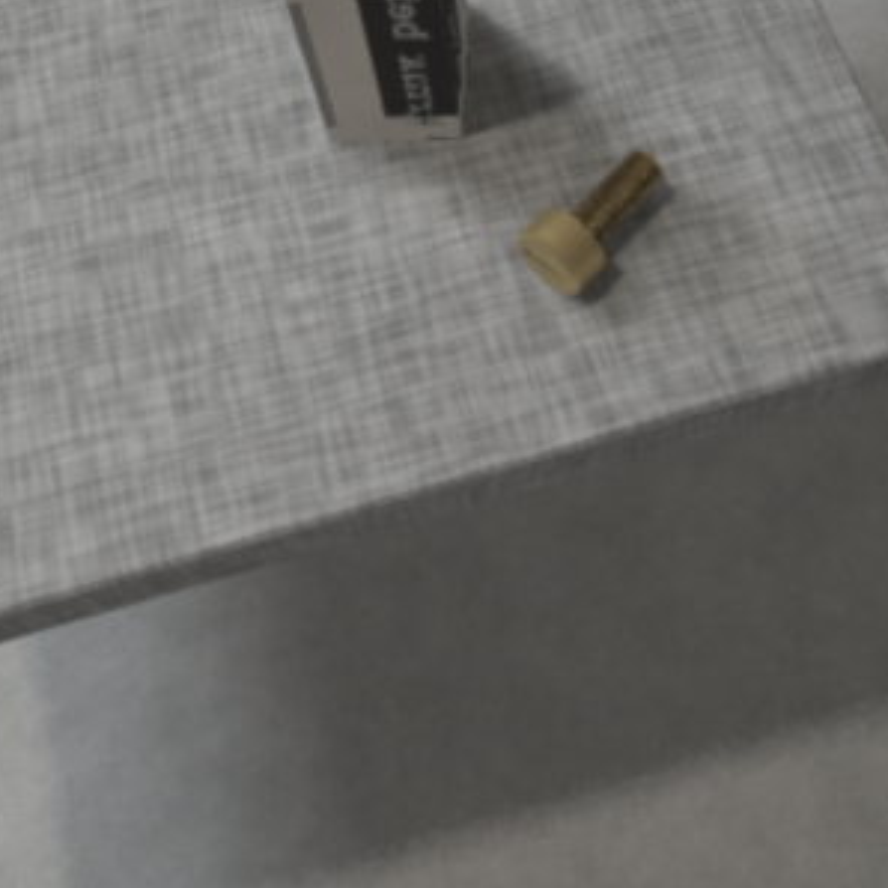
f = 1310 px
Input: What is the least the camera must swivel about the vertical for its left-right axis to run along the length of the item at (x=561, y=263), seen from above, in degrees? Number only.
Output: 46
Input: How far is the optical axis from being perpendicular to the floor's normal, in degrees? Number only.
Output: 67
